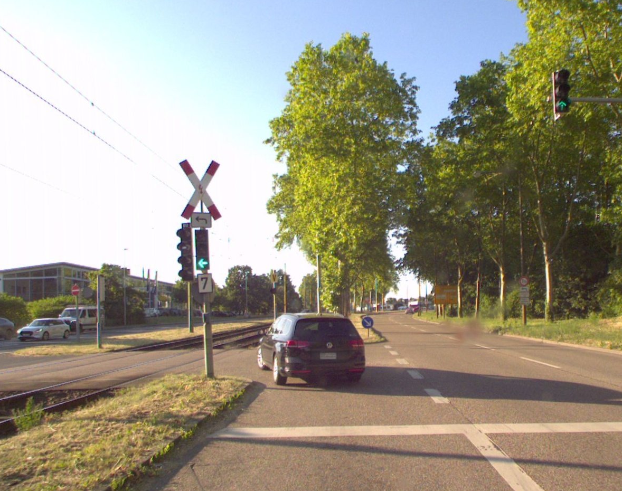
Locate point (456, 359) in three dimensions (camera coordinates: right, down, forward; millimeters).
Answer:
(4390, 3382, 14761)

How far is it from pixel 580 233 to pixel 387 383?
45657mm

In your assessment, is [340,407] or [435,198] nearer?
[340,407]

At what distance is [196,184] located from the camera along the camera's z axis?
35.7 feet

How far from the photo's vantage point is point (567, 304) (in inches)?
1738

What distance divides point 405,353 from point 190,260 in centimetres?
2468

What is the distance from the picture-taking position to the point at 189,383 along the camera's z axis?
9.82m

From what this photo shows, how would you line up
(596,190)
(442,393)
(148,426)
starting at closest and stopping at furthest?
(148,426) → (442,393) → (596,190)

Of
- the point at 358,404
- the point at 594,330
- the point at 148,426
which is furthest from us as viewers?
the point at 594,330

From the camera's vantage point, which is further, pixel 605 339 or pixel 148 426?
pixel 605 339

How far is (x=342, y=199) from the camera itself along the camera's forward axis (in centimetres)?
3018

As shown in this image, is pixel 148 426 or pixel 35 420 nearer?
pixel 148 426

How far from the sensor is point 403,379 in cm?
1057

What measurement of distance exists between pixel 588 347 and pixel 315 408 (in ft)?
50.9

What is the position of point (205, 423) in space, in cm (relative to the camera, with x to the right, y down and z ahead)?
(-138, 234, 667)

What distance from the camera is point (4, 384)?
38.8 feet

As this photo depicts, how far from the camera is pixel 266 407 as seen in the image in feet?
26.2

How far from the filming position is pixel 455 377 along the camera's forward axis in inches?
428

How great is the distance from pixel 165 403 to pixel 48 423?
1.55 metres

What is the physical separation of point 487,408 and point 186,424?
4370 mm

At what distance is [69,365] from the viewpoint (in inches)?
637

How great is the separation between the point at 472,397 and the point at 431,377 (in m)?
2.61

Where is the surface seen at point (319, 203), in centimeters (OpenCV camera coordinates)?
(68, -246, 3214)
